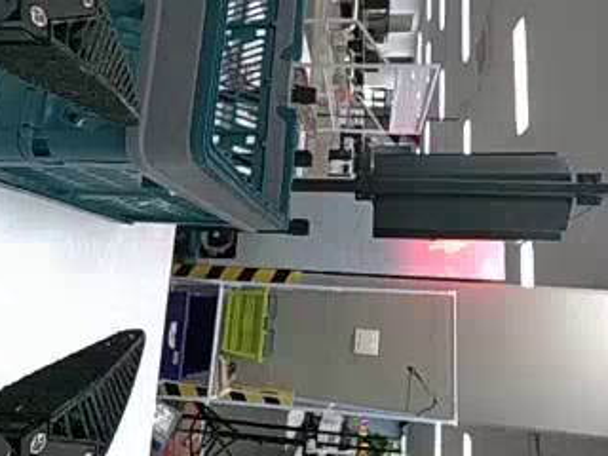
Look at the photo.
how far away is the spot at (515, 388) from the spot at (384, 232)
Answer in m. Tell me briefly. ~1.12 m
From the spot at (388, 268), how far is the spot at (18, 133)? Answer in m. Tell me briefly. I'd say 2.09 m.
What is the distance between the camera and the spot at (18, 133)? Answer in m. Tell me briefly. The spot at (18, 133) sits about 0.29 m away.
